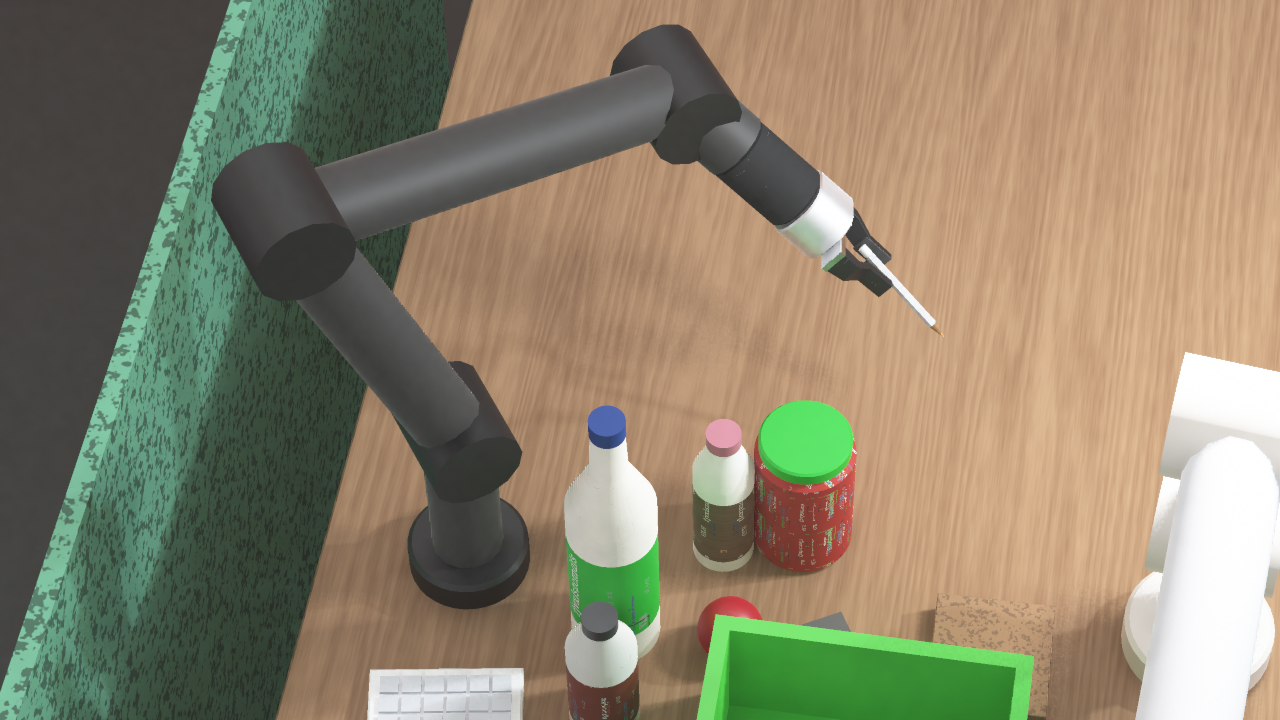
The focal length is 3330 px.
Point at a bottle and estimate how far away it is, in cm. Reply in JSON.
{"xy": [723, 499], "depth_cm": 279.5}
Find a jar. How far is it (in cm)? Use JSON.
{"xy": [804, 486], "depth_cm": 277.8}
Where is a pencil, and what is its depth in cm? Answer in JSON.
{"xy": [901, 290], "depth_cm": 286.6}
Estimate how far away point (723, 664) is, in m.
2.688
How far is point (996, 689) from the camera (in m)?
2.711
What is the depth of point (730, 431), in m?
2.766
